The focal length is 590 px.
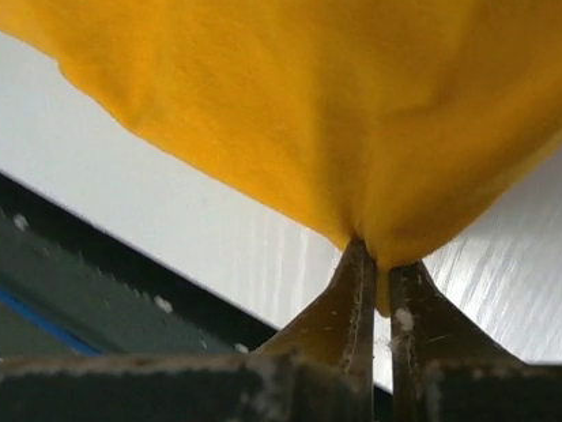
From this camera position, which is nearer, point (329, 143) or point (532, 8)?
point (532, 8)

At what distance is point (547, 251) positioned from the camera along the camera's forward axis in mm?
129

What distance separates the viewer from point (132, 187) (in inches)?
8.23

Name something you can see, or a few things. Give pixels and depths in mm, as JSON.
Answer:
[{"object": "cloth", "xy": [351, 33], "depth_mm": 118}]

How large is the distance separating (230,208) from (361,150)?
0.214 feet

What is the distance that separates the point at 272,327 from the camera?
20.8cm

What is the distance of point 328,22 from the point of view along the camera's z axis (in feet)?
0.394

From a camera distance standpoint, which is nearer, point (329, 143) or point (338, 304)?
point (338, 304)

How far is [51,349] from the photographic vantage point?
0.308 meters

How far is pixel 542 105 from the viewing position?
4.10 inches

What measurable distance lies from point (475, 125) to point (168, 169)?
110 millimetres

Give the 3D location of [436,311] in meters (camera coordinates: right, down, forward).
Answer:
(0.025, 0.016, 0.093)

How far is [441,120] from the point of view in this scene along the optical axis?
115 millimetres

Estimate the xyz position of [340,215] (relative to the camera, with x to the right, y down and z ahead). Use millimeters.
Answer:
(15, 1, 142)

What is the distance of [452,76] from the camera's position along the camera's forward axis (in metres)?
0.111

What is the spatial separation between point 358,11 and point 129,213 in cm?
13.0

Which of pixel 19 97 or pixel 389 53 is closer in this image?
pixel 389 53
